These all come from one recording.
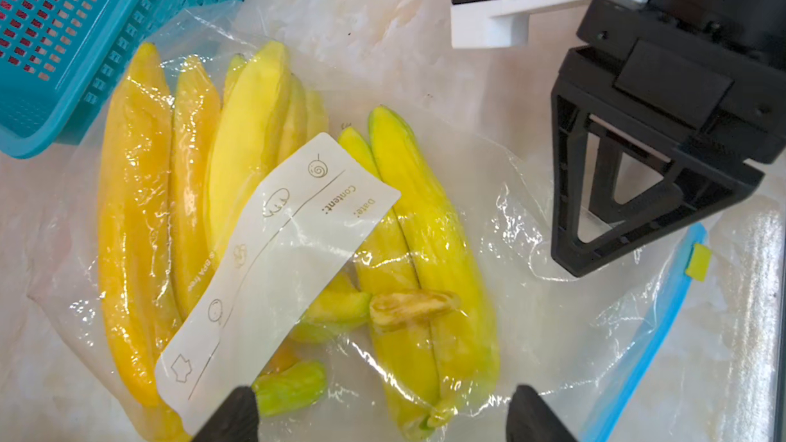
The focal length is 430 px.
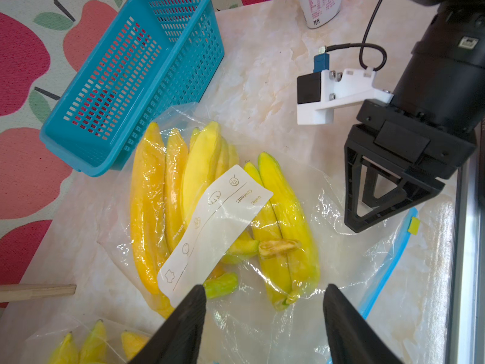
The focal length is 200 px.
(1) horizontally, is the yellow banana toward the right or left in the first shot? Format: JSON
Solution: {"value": "left"}
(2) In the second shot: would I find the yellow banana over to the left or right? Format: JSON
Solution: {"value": "left"}
